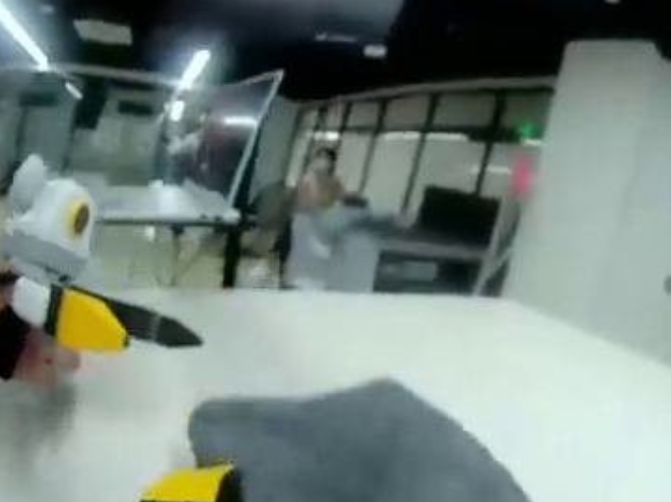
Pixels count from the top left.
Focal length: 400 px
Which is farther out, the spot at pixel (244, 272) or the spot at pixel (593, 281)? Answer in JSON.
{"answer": "spot at pixel (244, 272)"}
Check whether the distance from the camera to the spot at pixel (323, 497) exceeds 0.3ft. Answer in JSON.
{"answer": true}
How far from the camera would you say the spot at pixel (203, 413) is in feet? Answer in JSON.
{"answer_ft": 0.8}
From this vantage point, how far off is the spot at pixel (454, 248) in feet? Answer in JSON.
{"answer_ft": 8.9}
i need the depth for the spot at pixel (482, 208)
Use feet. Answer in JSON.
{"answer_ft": 12.3}
